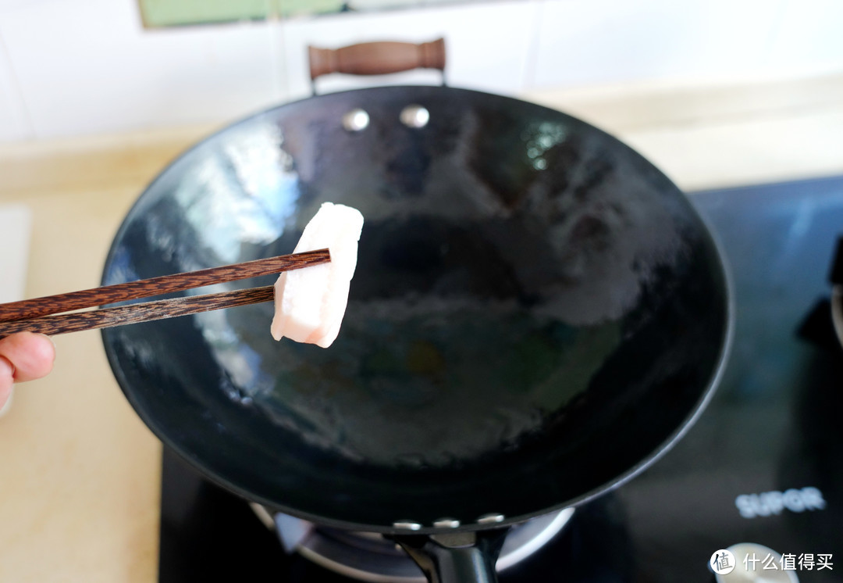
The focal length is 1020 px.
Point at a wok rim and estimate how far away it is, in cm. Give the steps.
Pixel: (470, 526)
Edges: (101, 333), (723, 373)
Apparent size = sqrt((723 - 101)^2 + (373 - 333)^2) = 623 px
True size: about 30.0 cm
Distance = focal length * true size / apparent size = 1020 * 30.0 / 623 = 49.1 cm
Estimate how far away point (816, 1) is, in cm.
77.1
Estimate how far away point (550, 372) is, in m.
0.62
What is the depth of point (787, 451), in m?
0.59
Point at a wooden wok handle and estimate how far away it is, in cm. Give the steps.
Pixel: (377, 57)
Edges: (311, 62), (444, 54)
Apparent size = sqrt((444 - 311)^2 + (62 - 54)^2) = 133 px
True size: about 8.5 cm
Distance = focal length * true size / apparent size = 1020 * 8.5 / 133 = 65.2 cm
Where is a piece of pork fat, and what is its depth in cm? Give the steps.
Pixel: (319, 284)
Edges: (297, 341), (345, 205)
Apparent size = sqrt((345 - 297)^2 + (341 - 205)^2) = 144 px
True size: about 6.7 cm
Distance = focal length * true size / apparent size = 1020 * 6.7 / 144 = 47.5 cm
